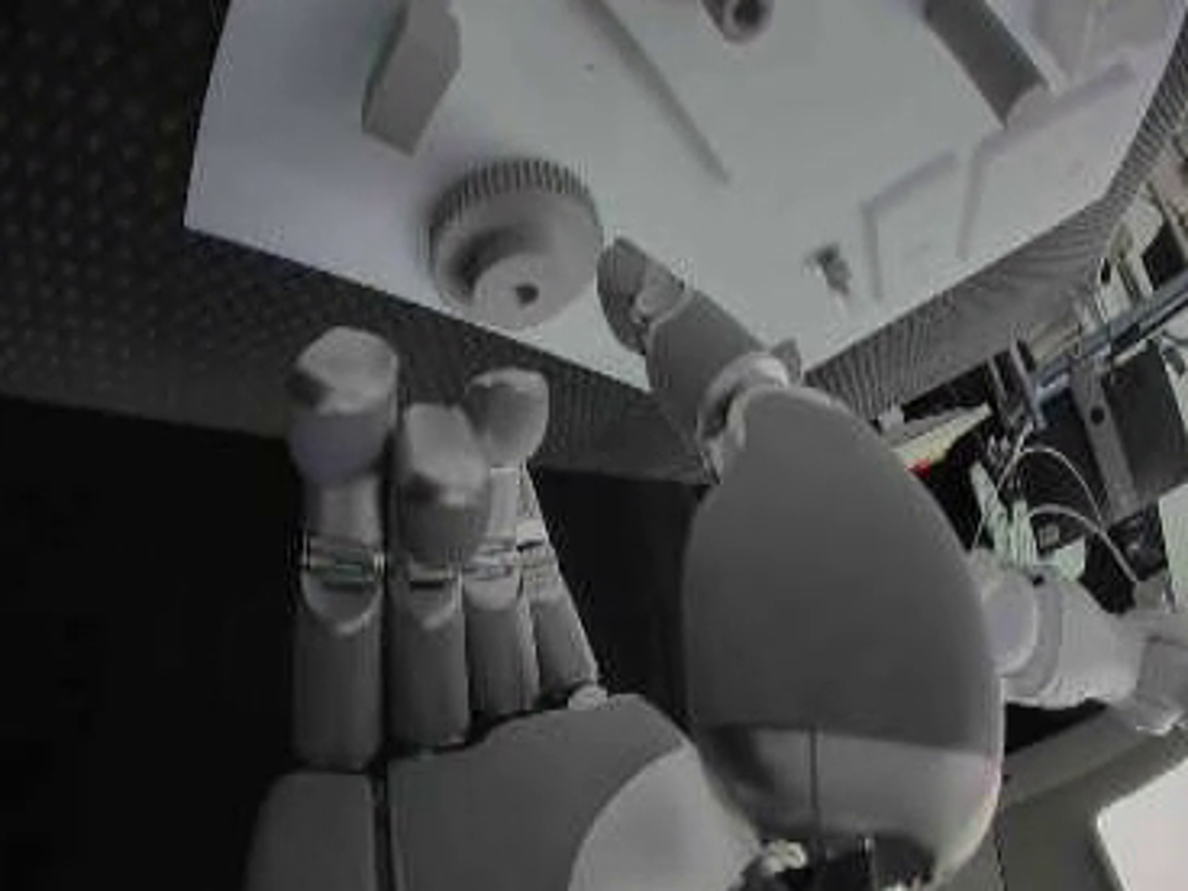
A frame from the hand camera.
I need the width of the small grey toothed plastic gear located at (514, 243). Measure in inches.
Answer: The small grey toothed plastic gear located at (514, 243): about 2.1 inches.
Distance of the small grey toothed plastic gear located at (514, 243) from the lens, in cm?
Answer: I'd say 12.4 centimeters.
